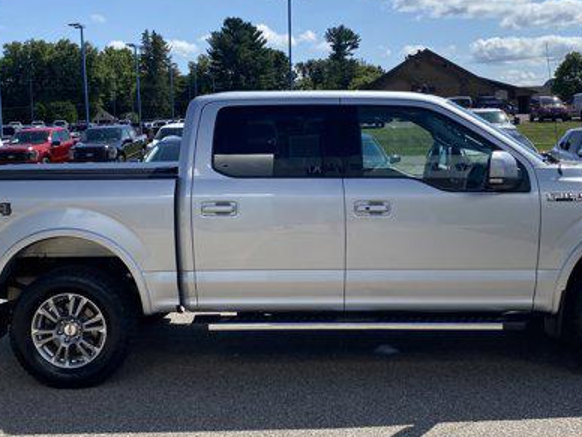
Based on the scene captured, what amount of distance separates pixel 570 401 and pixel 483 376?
68cm

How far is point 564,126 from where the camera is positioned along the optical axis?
4950 cm

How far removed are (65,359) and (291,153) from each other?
2.11m

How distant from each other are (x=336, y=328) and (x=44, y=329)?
2.05 metres

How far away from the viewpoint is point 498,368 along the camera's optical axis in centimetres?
543

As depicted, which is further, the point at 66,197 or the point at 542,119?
the point at 542,119

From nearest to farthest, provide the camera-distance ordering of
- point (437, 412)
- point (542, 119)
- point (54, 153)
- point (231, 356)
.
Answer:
point (437, 412) → point (231, 356) → point (54, 153) → point (542, 119)

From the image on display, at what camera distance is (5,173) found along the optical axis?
524 cm

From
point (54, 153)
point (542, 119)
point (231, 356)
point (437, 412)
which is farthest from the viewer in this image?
point (542, 119)

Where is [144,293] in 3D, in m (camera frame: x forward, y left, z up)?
(5.12, 1.00, -0.51)

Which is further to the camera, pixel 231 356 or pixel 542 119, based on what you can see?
pixel 542 119

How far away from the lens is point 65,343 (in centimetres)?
520

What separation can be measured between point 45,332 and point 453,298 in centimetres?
281

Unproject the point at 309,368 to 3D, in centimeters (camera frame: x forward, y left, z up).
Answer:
(554, -14, -111)

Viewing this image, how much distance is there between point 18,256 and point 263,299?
1725 mm

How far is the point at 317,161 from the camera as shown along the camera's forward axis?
5.09m

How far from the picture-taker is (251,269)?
5065 millimetres

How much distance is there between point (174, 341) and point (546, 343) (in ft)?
10.1

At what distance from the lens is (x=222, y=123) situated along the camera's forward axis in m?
5.20

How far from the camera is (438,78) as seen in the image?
241 ft

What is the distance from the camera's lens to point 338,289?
5.05 meters

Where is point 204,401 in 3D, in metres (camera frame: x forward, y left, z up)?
(4.97, 0.57, -1.20)

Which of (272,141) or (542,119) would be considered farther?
(542,119)
